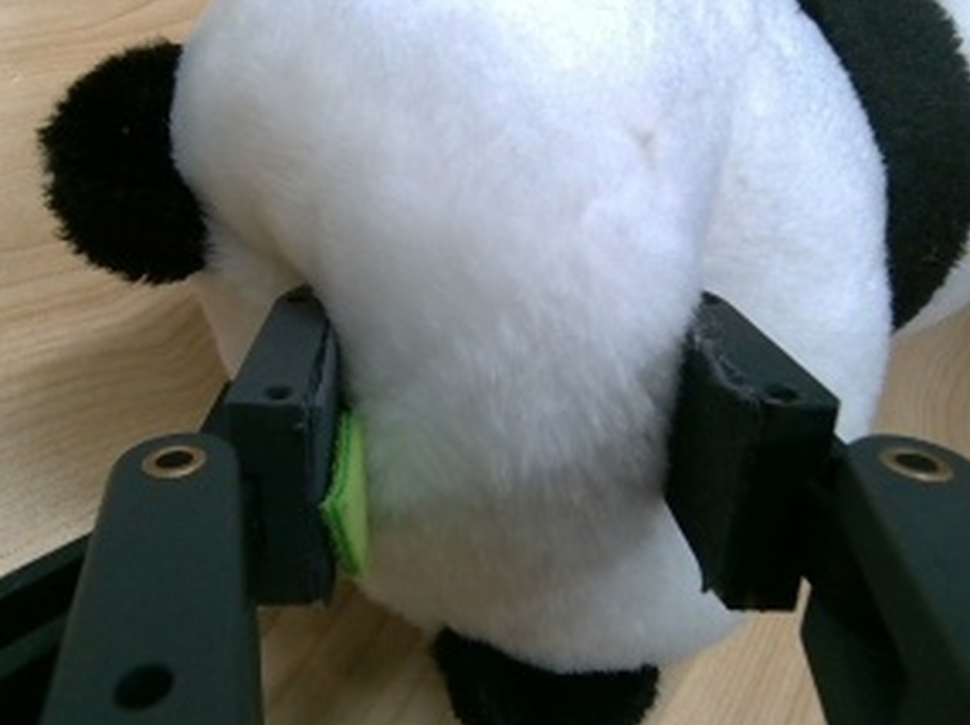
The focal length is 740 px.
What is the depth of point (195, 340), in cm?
15.9
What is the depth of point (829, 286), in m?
0.10
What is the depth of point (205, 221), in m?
0.11
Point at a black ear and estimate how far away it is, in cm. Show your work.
Position in the image: (123, 201)
Edge pixels: (52, 177), (169, 160)
Size in pixels = sqrt((169 - 52)^2 + (177 - 160)^2) = 118 px
Physical size ≈ 1.8 cm
Depth = focal length * physical size / size in pixels = 740 * 1.8 / 118 = 11.3 cm
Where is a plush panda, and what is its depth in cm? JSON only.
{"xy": [517, 130], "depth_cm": 9.3}
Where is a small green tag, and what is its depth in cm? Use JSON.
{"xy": [344, 506], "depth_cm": 7.9}
